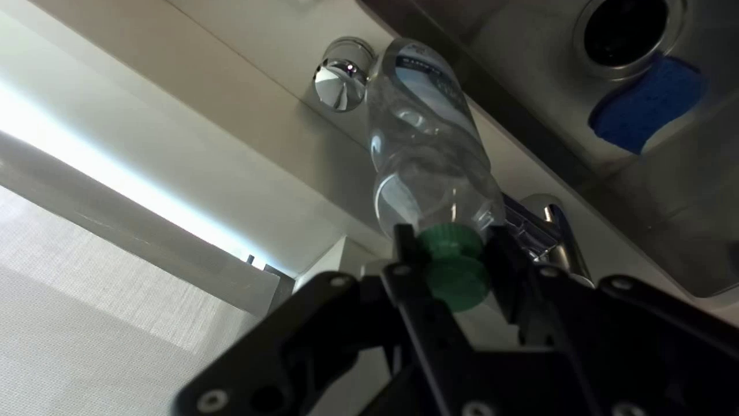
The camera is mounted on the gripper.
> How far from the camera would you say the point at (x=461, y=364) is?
about 81 millimetres
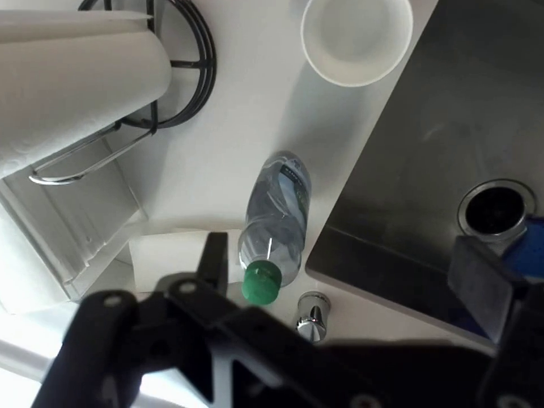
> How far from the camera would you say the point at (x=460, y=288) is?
about 153 millimetres
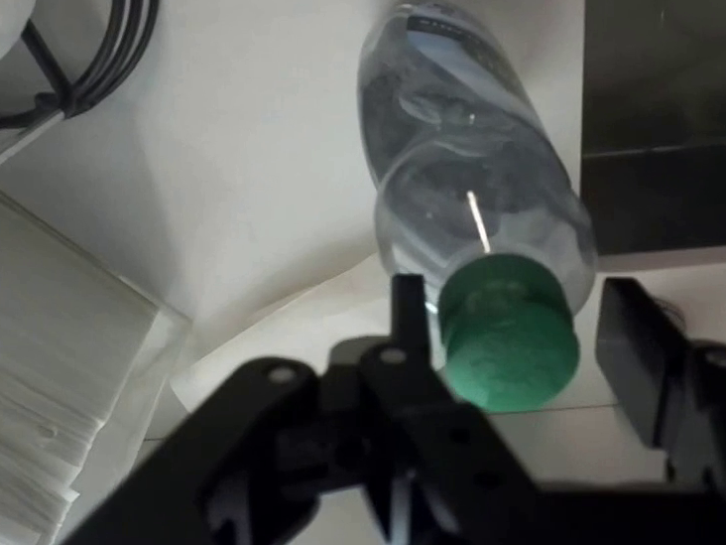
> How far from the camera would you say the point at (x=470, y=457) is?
about 93 millimetres
